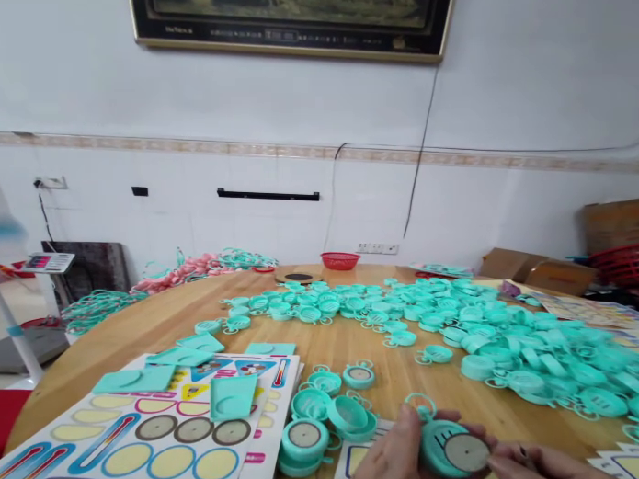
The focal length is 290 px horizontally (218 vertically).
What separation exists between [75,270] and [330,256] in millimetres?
1671

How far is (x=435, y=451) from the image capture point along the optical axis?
176 millimetres

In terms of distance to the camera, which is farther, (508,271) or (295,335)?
(508,271)

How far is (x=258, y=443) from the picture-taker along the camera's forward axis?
0.238 meters

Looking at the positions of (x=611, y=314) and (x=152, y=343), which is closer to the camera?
(x=152, y=343)

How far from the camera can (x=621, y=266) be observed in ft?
4.889

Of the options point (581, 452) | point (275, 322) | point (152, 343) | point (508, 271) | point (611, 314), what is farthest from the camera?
point (508, 271)

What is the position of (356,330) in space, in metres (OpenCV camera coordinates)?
(0.077, 0.253, 0.568)

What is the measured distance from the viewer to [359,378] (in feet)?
1.238

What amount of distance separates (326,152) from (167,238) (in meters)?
1.055

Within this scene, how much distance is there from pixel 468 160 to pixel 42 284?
266.8cm

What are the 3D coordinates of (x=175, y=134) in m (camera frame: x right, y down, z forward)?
(-0.703, -0.660, 1.595)

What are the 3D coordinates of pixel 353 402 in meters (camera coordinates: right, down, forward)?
(0.041, 0.256, 0.298)

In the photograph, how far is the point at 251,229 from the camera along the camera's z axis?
66.62 inches

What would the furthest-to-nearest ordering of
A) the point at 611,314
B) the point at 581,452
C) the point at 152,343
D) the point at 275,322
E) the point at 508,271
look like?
the point at 508,271 > the point at 611,314 > the point at 275,322 > the point at 152,343 > the point at 581,452

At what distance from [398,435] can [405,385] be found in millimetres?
229

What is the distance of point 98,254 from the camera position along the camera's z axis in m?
1.755

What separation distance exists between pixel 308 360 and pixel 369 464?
0.290 meters

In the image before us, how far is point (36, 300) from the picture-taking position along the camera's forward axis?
184.9 cm

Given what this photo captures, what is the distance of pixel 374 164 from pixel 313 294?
1202 mm

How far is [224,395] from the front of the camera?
303mm

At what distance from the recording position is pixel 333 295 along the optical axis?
2.290 ft

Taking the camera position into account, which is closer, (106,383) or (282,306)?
(106,383)
